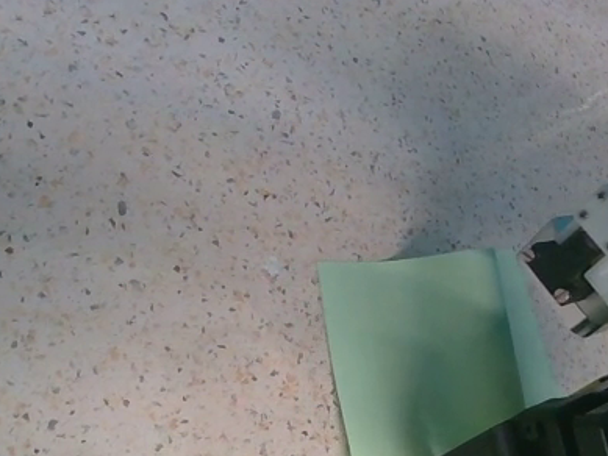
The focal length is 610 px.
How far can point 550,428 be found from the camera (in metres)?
0.196

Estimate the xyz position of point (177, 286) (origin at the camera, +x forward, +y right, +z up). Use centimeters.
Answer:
(22.3, -4.7, -2.2)

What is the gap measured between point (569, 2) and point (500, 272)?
241mm

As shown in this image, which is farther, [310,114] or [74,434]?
[310,114]

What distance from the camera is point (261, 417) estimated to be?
226mm

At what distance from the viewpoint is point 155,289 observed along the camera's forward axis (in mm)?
218

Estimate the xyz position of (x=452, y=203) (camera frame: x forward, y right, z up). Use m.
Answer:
(0.320, 0.077, 0.012)

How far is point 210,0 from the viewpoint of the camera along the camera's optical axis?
0.270 metres

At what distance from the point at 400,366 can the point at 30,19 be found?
203 millimetres

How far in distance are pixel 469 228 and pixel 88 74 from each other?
0.200 meters

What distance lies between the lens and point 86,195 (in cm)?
21.5

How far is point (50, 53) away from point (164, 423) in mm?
139

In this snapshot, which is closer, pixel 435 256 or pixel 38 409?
pixel 38 409

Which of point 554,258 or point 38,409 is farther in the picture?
point 554,258

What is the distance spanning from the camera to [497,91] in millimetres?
370

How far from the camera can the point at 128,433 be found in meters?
0.198

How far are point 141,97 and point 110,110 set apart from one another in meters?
0.014

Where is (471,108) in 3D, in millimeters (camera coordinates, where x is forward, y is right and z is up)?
(350, 95, 67)

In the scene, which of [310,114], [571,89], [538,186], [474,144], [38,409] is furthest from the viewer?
[571,89]

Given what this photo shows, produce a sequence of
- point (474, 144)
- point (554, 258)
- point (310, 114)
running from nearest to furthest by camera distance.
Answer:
point (554, 258) → point (310, 114) → point (474, 144)

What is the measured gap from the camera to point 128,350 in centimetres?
20.7

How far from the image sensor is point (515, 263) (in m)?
0.335
